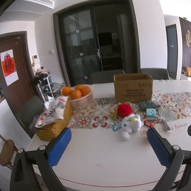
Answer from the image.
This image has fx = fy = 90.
From this vantage point, how far off is the patterned cloth at <56, 118>? I need it in centimetres. Format: JSON

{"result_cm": 32.4}

From the camera, how far is the open cardboard box at <133, 88>? I need it in centimetres. Format: JSON

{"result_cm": 51.6}

Quick one: is the white plush toy at <130, 125> under 20 centimetres wide? Format: JSON

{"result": true}

Can you tell how far the teal fluffy cloth at <147, 104> is from the camera? I need it in centimetres. Format: JSON

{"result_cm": 49.6}

